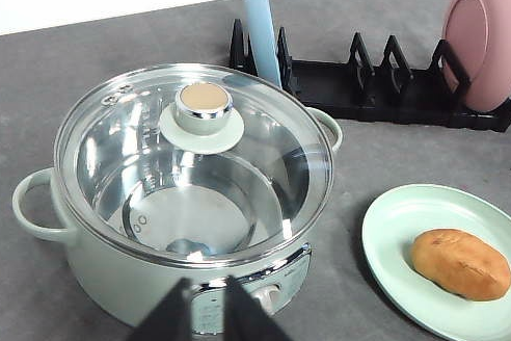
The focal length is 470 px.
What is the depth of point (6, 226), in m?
0.51
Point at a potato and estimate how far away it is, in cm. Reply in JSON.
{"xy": [460, 264], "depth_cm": 47.0}
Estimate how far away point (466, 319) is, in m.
0.48
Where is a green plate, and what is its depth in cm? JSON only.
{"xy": [387, 238], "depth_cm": 54.4}
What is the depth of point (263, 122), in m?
0.49
